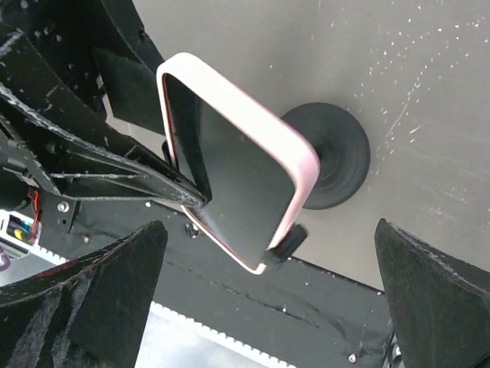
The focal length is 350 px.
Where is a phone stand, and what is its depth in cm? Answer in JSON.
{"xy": [338, 137], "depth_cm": 36.3}
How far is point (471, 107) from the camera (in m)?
0.34
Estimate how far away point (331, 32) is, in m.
0.37
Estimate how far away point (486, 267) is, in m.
0.34
